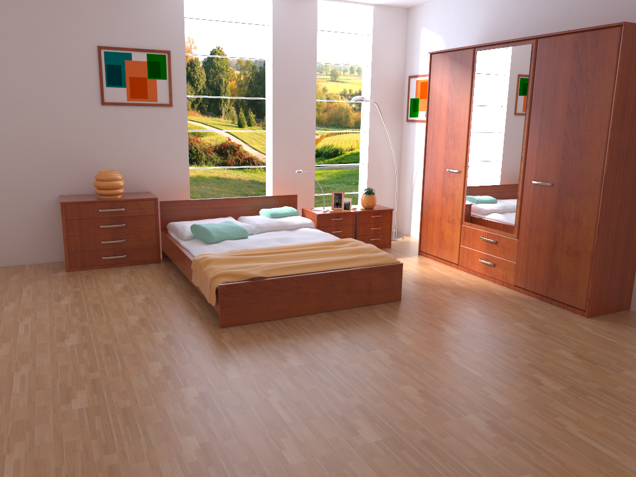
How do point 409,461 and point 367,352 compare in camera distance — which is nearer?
point 409,461

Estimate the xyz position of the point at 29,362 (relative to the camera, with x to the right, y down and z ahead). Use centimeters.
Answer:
(-161, 69, 307)

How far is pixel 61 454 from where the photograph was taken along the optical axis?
2.25 metres

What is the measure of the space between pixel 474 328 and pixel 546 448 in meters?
1.37

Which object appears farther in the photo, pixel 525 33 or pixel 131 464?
pixel 525 33

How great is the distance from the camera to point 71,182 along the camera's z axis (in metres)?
5.08

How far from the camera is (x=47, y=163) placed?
4.96 m

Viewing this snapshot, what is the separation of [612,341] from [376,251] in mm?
1741

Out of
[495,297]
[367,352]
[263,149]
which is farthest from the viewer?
[263,149]

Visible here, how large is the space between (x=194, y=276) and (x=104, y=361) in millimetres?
1155

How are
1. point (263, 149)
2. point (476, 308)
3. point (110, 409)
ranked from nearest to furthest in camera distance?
1. point (110, 409)
2. point (476, 308)
3. point (263, 149)

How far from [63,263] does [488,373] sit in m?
3.92

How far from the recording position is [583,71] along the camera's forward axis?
3.80 m

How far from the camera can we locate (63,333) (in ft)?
11.4

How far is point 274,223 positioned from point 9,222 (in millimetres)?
2356

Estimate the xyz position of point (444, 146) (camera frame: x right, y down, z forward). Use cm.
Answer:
(119, -86, 518)

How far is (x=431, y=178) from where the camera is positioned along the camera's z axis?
17.7 feet

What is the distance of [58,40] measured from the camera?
480cm

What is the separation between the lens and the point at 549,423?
2542 mm

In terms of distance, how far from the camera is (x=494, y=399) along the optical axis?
2760 millimetres

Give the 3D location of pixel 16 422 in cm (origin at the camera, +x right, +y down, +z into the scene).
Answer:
(-135, 83, 247)

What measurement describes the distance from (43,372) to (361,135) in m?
4.51

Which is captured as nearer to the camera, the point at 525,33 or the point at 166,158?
the point at 525,33
